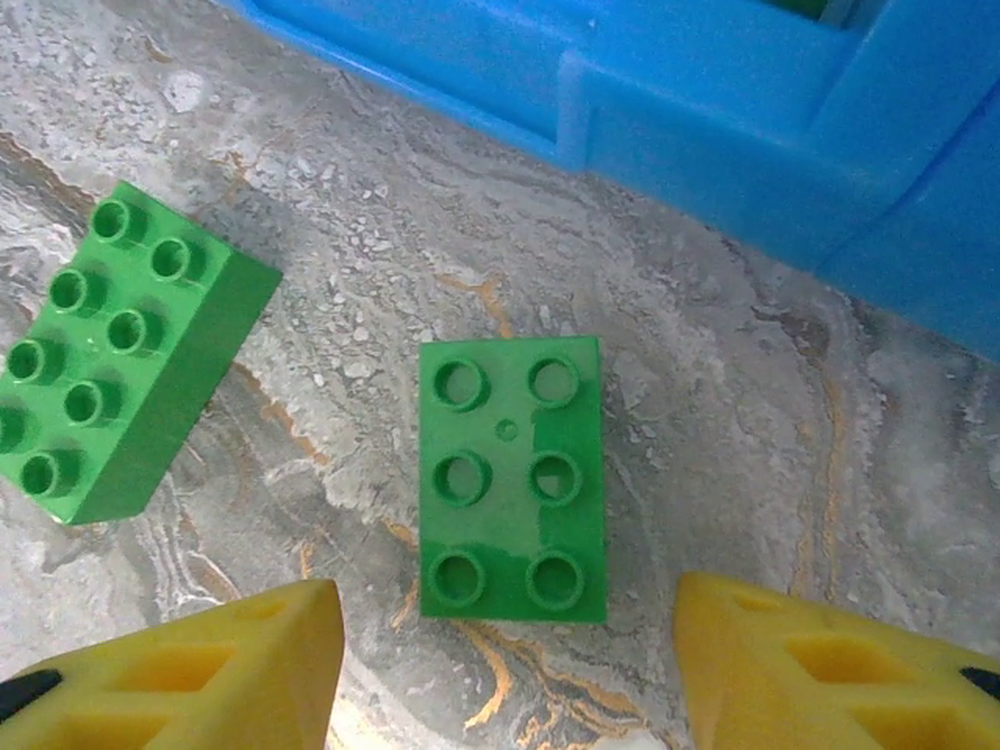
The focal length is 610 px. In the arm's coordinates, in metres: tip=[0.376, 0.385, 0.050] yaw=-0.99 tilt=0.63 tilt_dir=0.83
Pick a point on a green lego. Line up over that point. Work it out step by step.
Green lego: at (147, 316)
Spot straight below the gripper: (516, 597)
Offset right in the image ≈ -0.069 m
Offset up in the image ≈ 0.051 m
Image right, in the arm's axes = (cos(yaw), sin(yaw)) = (cos(-0.99), sin(-0.99)) = (0.549, -0.836)
Image up, in the arm's axes = (-sin(yaw), cos(yaw)) = (0.836, 0.549)
Move = offset right × image right + offset up × image up = -0.069 × (0.549, -0.836) + 0.051 × (0.836, 0.549) = (0.005, 0.086) m
Target = tip + move = (0.376, 0.385) + (0.005, 0.086) = (0.381, 0.471) m
Distance to move = √(0.005² + 0.086²) = 0.086 m
Lined up already (within 0.02 m)? 0.086 ≥ 0.02, so no
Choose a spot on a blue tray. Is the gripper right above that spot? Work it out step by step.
Blue tray: at (838, 147)
Spot straight below the gripper: (516, 597)
Offset right in the image ≈ 0.042 m
Offset up in the image ≈ 0.053 m
Image right, in the arm's axes = (cos(yaw), sin(yaw)) = (cos(-0.99), sin(-0.99)) = (0.549, -0.836)
Image up, in the arm's axes = (-sin(yaw), cos(yaw)) = (0.836, 0.549)
Move = offset right × image right + offset up × image up = 0.042 × (0.549, -0.836) + 0.053 × (0.836, 0.549) = (0.067, -0.006) m
Target = tip + move = (0.376, 0.385) + (0.067, -0.006) = (0.443, 0.379) m
Distance to move = √(0.067² + (-0.006)²) = 0.067 m
Lined up (within 0.02 m)? 0.067 ≥ 0.02, so no
